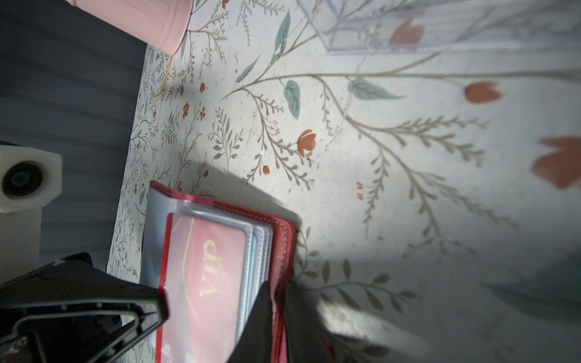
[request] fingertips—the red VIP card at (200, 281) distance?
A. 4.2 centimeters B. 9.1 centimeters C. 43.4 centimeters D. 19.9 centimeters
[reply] A
